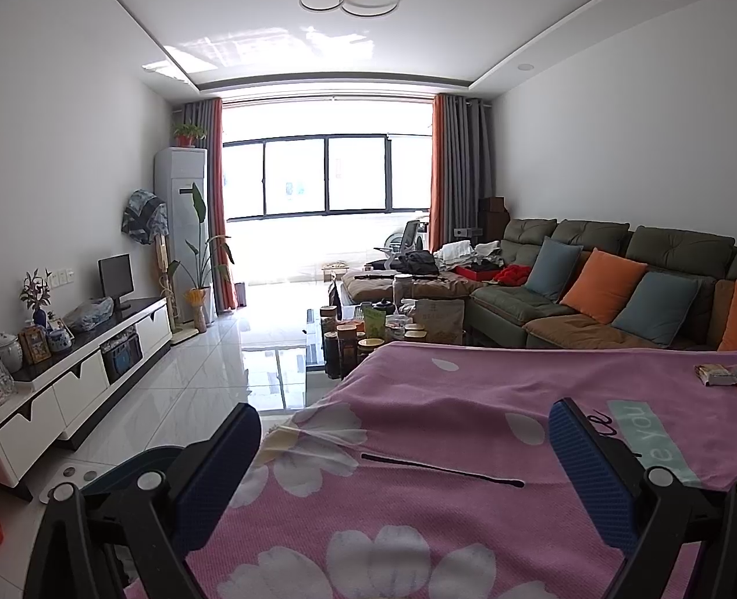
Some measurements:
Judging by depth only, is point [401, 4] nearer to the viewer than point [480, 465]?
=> no
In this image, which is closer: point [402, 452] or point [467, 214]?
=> point [402, 452]
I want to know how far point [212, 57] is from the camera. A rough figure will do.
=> 2.4 meters
